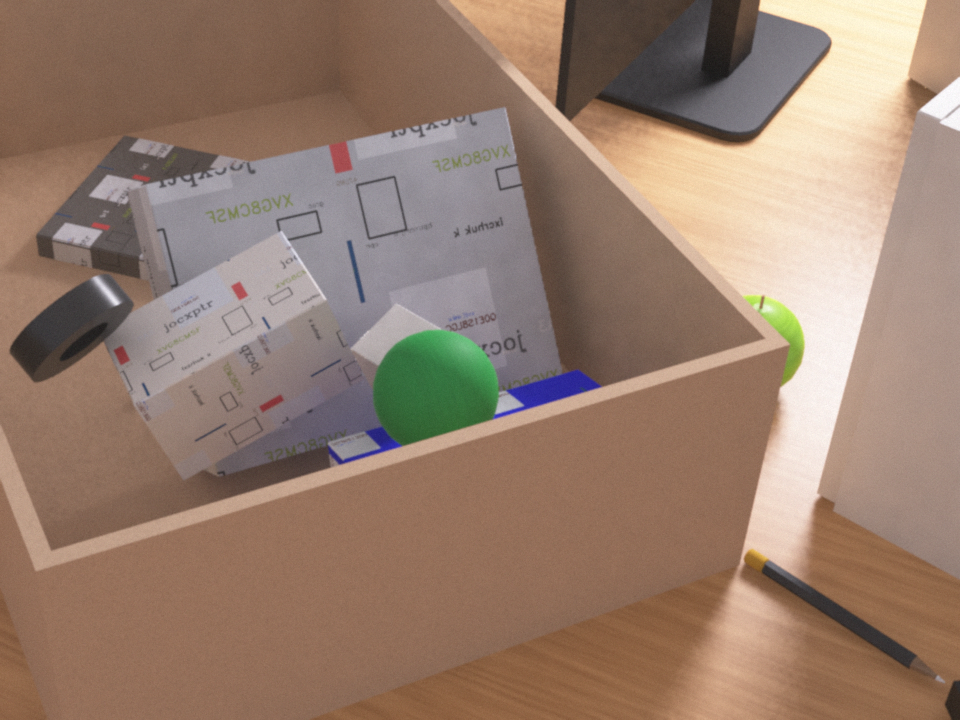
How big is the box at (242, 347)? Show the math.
Real span ≈ 11.5 cm
Edges: (136, 408), (326, 301)
Span in the image = √((326 - 136)² + (408 - 301)²) = 218 px
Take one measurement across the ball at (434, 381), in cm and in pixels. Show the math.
Real span ≈ 6.4 cm
Edges: (373, 400), (492, 365)
Span in the image = √((492 - 373)² + (400 - 365)²) = 124 px
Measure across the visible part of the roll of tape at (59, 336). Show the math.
Real span ≈ 6.5 cm
Edges: (21, 367), (120, 288)
Span in the image = √((120 - 21)² + (367 - 288)²) = 127 px
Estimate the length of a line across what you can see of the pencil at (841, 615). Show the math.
Real span ≈ 13.3 cm
Edges: (746, 554), (944, 682)
Span in the image = √((944 - 746)² + (682 - 554)²) = 236 px
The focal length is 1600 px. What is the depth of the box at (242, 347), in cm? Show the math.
Distance = focal length × real span / span in the image = 1600 × 11.5 / 218 = 84.4 cm
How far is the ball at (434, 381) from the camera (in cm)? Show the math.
Distance = focal length × real span / span in the image = 1600 × 6.4 / 124 = 82.6 cm
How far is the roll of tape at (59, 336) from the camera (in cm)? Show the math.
Distance = focal length × real span / span in the image = 1600 × 6.5 / 127 = 81.9 cm
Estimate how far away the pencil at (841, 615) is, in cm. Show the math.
Distance = focal length × real span / span in the image = 1600 × 13.3 / 236 = 90.2 cm
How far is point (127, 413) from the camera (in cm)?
102.3
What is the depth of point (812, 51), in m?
1.428
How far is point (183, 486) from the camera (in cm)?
97.5
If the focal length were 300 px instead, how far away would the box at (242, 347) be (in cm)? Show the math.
Distance = focal length × real span / span in the image = 300 × 11.5 / 218 = 15.8 cm
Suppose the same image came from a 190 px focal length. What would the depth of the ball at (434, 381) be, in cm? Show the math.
Distance = focal length × real span / span in the image = 190 × 6.4 / 124 = 9.8 cm
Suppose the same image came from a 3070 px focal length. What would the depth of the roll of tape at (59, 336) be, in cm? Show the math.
Distance = focal length × real span / span in the image = 3070 × 6.5 / 127 = 157.1 cm
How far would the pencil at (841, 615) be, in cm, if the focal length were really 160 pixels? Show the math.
Distance = focal length × real span / span in the image = 160 × 13.3 / 236 = 9.0 cm
